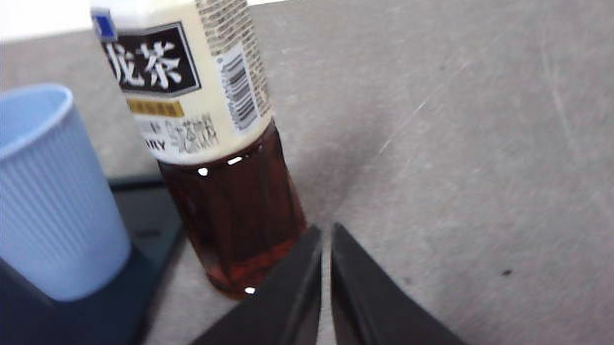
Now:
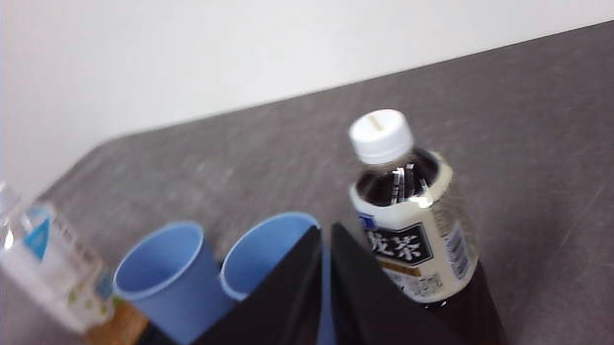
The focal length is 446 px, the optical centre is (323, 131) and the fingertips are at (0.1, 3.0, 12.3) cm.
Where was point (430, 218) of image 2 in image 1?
[194, 18]
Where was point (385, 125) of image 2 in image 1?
out of view
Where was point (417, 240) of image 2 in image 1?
[176, 53]
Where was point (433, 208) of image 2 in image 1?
[200, 3]
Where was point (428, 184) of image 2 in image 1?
out of view
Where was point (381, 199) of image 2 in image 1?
out of view
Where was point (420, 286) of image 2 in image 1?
[184, 135]
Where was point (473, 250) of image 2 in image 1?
[264, 100]
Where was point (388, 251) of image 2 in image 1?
[137, 77]
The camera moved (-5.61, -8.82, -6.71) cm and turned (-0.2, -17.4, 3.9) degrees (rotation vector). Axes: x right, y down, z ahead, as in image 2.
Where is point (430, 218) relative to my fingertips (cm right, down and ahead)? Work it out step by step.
Match in image 1: (194, 18)
Lens distortion: small
With the camera's turn undone = (194, 18) rotated by (0.2, 17.4, -3.9) degrees = (326, 25)
Disparity in y = 25 - 218 = -193 px
Pixels from centre = 25 - 131 = -106 px
Depth = (focal length · move down - pixels from centre · move ahead) / disparity = (446 · (-8.82) - (-106) · (-6.71)) / (-193) = (-3933.72 - 711.26) / (-193) = -4644.98 / (-193) = 24.1 cm
Right of the camera = (x - centre x) · depth / focal length = (430 - 323) · 24.1 / 446 = 5.8 cm
Down from the camera = (y - centre y) · depth / focal length = (218 - 131) · 24.1 / 446 = 4.7 cm
Offset = (right, down, depth) - fingertips = (5.8, 4.7, 24.1) - (0.1, 3.0, 12.3) = (5.7, 1.7, 11.8) cm
Would closing now pinch that exact spot? no
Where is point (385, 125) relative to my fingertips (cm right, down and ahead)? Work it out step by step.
Match in image 1: out of view, so can't triangulate
Depth by eye ≈ 24.5 cm
Right of the camera = (x - centre x) · depth / focal length = (385 - 323) · 24.5 / 446 = 3.4 cm
Down from the camera = (y - centre y) · depth / focal length = (125 - 131) · 24.5 / 446 = -0.3 cm
Offset = (right, down, depth) - fingertips = (3.4, -0.3, 24.5) - (0.1, 3.0, 12.3) = (3.3, -3.3, 12.2) cm
Would closing now pinch that exact spot? no
